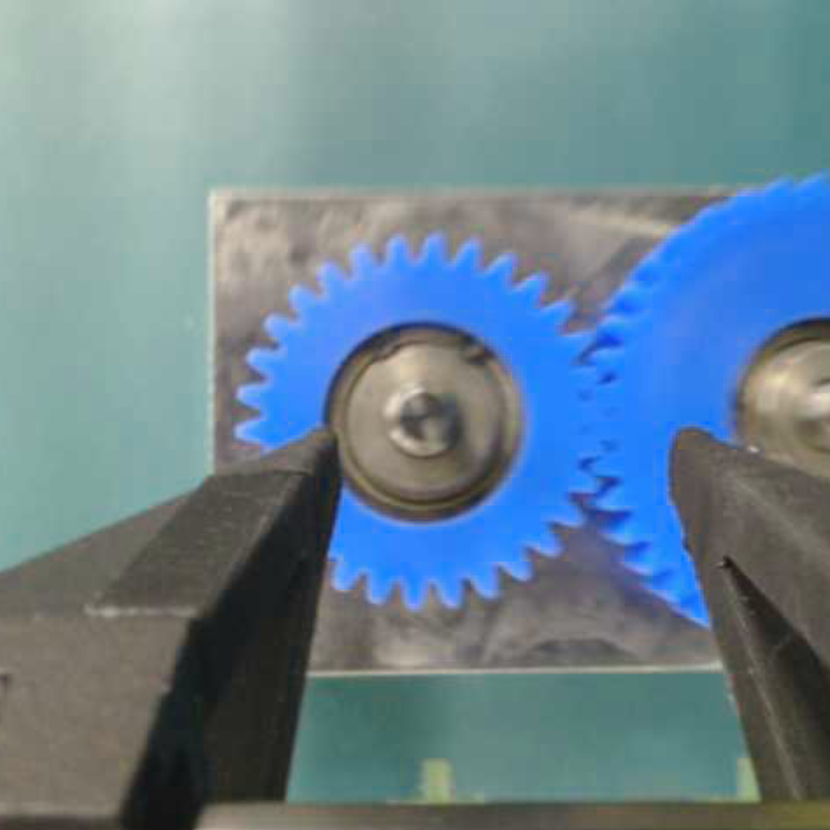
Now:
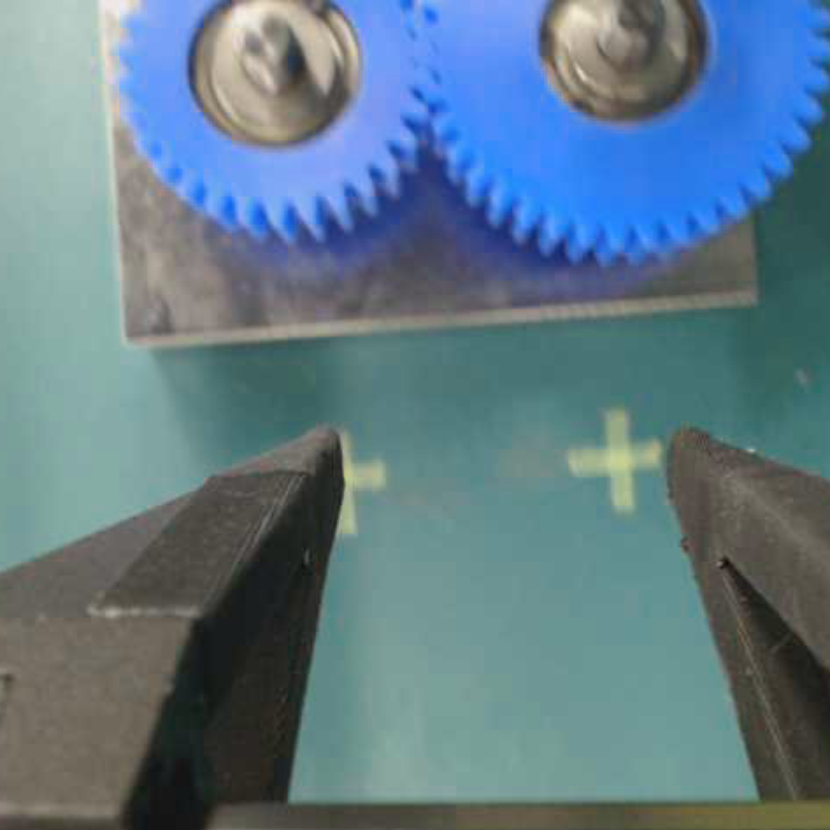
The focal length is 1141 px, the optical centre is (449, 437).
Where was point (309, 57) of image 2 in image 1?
[466, 421]
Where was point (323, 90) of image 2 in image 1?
[477, 457]
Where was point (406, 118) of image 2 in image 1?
[572, 493]
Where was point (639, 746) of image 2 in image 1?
out of view
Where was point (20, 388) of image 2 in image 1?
hidden
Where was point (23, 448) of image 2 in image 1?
hidden
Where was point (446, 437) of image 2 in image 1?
[558, 771]
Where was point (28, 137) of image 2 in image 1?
[109, 402]
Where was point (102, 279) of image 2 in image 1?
hidden
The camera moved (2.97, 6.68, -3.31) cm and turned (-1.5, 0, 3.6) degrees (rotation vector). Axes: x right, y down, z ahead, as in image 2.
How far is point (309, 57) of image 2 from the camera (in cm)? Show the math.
In image 1: (466, 421)
Lens distortion: small
Without the rotation = (466, 421) rotated by (1.5, 0, -3.6) degrees = (464, 390)
Parallax in y = 390 − 57 = 333 px
Pixels from centre = 390 − 437 = -47 px
Depth = (focal length × move down − pixels from centre × move ahead) / parallax = (1141 × 6.68 − (-47) × (-3.31)) / 333 = (7621.88 − 155.57) / 333 = 7466.31 / 333 = 22.4 cm
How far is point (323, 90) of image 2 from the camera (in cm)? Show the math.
In image 1: (477, 457)
Lens distortion: small
Without the rotation = (477, 457) rotated by (1.5, 0, -3.6) degrees = (477, 425)
Parallax in y = 425 − 90 = 335 px
Pixels from centre = 425 − 437 = -12 px
Depth = (focal length × move down − pixels from centre × move ahead) / parallax = (1141 × 6.68 − (-12) × (-3.31)) / 335 = (7621.88 − 39.72) / 335 = 7582.16 / 335 = 22.6 cm
